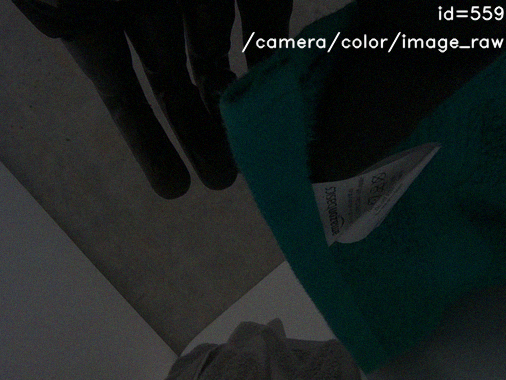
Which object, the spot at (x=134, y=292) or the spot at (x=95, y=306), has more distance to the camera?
spot at (x=134, y=292)

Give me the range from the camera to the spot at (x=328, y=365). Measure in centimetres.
26.0

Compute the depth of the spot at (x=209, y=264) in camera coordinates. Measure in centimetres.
64.3

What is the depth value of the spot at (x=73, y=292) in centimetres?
52.0

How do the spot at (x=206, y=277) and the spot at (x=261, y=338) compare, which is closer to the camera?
spot at (x=261, y=338)

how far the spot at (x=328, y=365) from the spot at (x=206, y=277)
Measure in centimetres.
41.7

